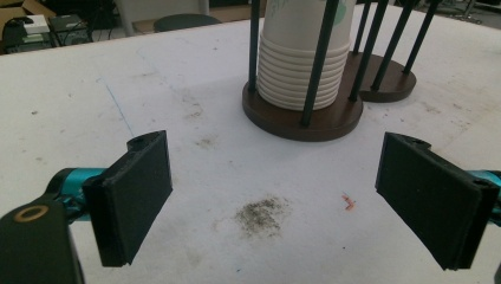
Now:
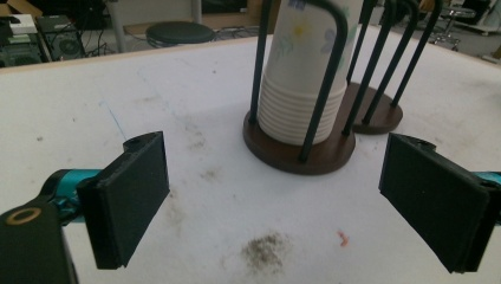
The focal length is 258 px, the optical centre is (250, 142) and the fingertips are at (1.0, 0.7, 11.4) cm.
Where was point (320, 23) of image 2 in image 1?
out of view
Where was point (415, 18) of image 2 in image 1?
out of view
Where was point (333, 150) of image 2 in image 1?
[339, 116]
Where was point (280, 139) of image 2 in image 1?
[280, 104]
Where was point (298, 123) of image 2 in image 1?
[297, 85]
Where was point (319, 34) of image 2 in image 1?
out of view
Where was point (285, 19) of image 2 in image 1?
out of view
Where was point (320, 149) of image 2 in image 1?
[324, 114]
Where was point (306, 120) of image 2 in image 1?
[305, 80]
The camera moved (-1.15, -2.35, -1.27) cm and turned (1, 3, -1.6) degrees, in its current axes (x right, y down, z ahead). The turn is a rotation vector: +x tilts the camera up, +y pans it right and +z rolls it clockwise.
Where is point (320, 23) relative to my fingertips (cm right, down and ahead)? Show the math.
In image 1: out of view, so can't triangulate
Estimated depth ≈ 16.8 cm
Right of the camera = (x − centre x) × depth / focal length = (320 − 250) × 16.8 / 258 = 4.6 cm
Down from the camera = (y − centre y) × depth / focal length = (23 − 142) × 16.8 / 258 = -7.7 cm
Offset = (right, down, depth) − fingertips = (4.6, -7.7, 16.8) − (1.0, 0.7, 11.4) = (3.6, -8.4, 5.4) cm
Between the fingers? no
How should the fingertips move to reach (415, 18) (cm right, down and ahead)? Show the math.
In image 1: out of view, so can't triangulate
Estimated depth ≈ 20.2 cm
Right of the camera ≈ 13.1 cm
Down from the camera ≈ -9.8 cm
Offset = (right, down, depth) − fingertips = (13.1, -9.8, 20.2) − (1.0, 0.7, 11.4) = (12.1, -10.5, 8.8) cm
Between the fingers? no
